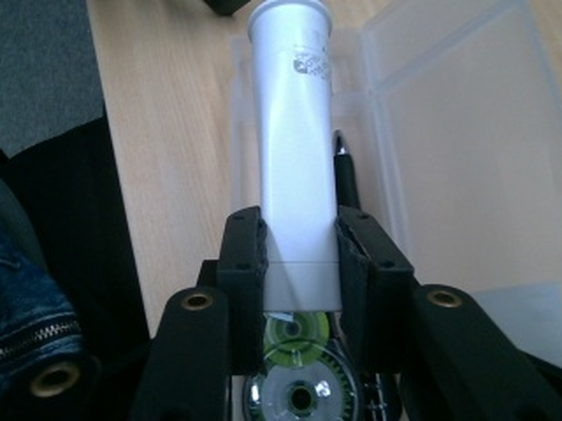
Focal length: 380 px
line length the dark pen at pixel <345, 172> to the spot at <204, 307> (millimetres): 138
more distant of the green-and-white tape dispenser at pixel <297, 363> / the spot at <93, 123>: spot at <93, 123>
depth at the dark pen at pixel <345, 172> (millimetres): 191
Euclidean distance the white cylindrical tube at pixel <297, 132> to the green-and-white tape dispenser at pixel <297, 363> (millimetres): 96
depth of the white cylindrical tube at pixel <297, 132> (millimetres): 107
